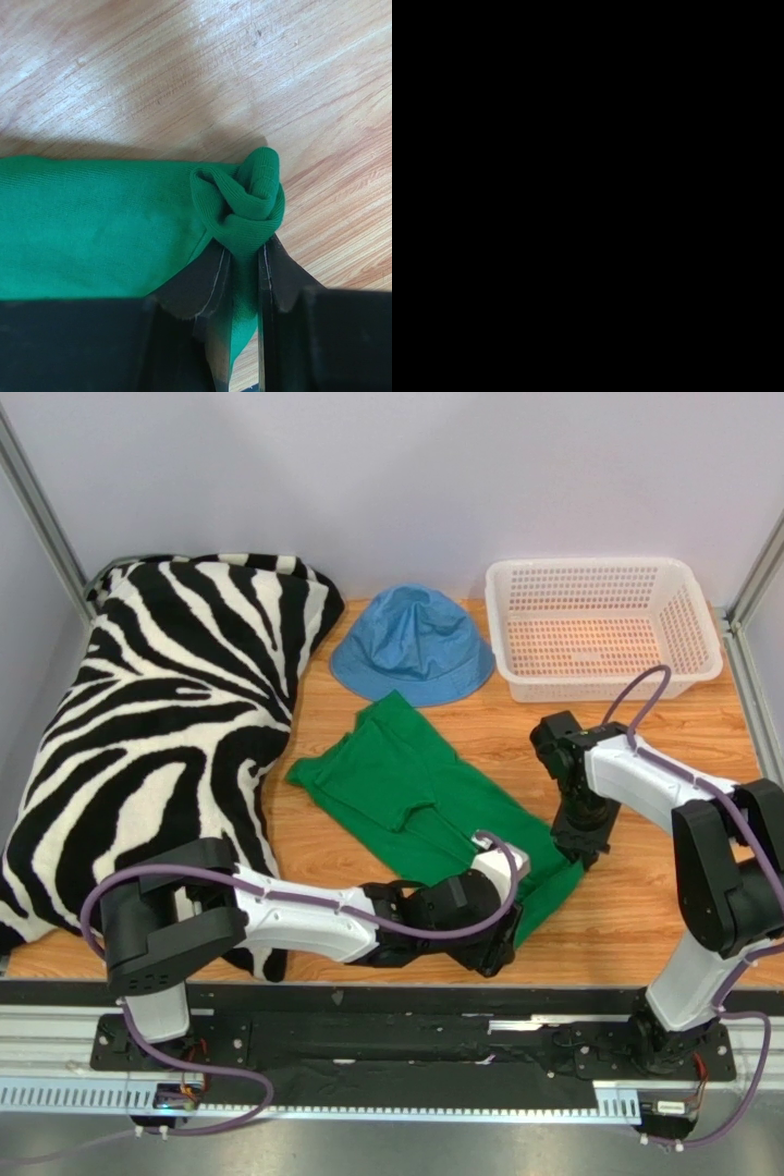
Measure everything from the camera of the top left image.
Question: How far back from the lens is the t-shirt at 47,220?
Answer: 13.8 cm

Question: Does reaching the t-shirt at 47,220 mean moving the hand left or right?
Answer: left

